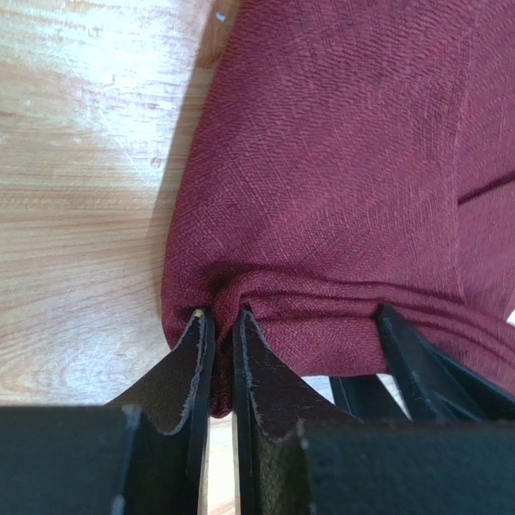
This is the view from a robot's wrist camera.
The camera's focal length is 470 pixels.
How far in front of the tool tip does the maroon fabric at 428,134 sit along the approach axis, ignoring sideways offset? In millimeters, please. Approx. 57mm
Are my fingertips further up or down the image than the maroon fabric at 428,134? Down
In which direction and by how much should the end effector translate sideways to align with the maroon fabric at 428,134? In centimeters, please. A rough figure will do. 7cm right
